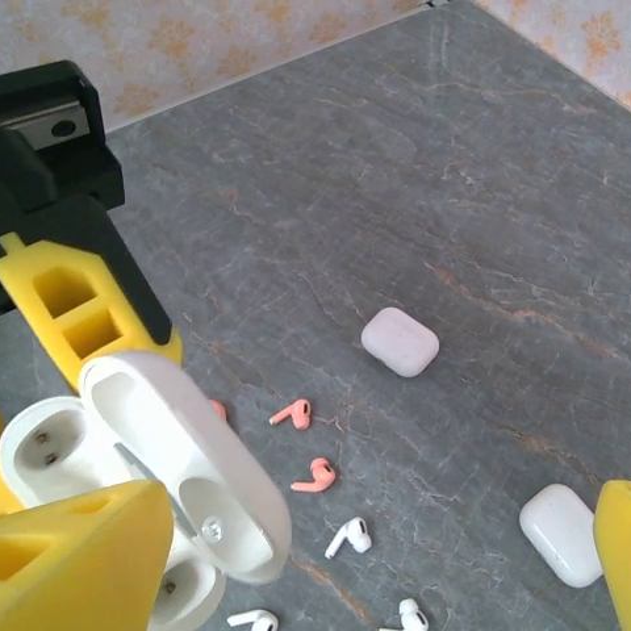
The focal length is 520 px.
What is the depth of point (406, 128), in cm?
57.5
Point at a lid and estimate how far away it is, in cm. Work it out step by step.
Pixel: (186, 460)
Opposite edges: (109, 355), (281, 571)
Span in the image = √((281 − 109)² + (571 − 355)²) = 276 px
Physical span ≈ 5.8 cm
Depth = focal length × physical span ÷ span in the image = 520 × 5.8 ÷ 276 = 10.9 cm
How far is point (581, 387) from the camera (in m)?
0.403
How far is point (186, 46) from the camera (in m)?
0.653
